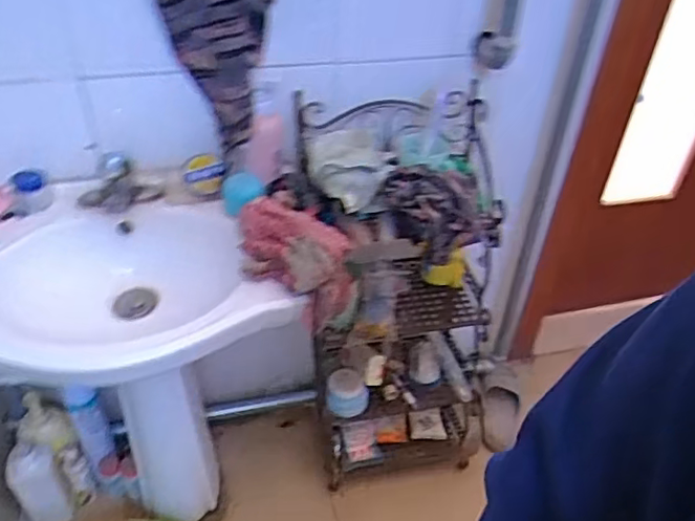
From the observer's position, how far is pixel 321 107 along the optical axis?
41.79 inches

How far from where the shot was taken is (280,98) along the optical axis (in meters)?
1.014

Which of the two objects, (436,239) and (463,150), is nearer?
(436,239)

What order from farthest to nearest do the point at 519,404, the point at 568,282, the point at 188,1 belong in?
1. the point at 568,282
2. the point at 519,404
3. the point at 188,1

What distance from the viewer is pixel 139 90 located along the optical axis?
977 millimetres

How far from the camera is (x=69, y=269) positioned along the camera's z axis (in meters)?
1.000

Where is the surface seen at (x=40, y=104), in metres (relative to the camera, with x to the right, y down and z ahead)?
(-0.465, -0.236, 0.981)

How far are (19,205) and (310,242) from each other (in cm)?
48.7

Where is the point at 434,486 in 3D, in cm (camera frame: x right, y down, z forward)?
(19.9, 51.7, 146.1)

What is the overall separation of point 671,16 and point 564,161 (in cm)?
44.7

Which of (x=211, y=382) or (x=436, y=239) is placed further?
(x=211, y=382)

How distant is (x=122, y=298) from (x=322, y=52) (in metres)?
0.886

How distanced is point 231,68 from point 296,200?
0.225 metres

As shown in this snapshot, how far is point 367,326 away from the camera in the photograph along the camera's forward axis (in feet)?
3.786

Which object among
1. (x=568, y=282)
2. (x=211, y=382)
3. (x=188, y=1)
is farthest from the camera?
(x=568, y=282)

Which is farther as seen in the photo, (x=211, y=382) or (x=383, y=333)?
(x=211, y=382)

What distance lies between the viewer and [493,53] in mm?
1127

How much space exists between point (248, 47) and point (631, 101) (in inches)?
41.79

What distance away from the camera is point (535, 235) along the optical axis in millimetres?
1550

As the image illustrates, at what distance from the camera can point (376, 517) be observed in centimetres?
141.0

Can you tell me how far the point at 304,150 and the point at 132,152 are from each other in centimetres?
28.1

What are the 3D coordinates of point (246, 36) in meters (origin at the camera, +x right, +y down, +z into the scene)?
(-0.152, -0.339, 0.973)

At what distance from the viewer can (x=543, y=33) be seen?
1.135m
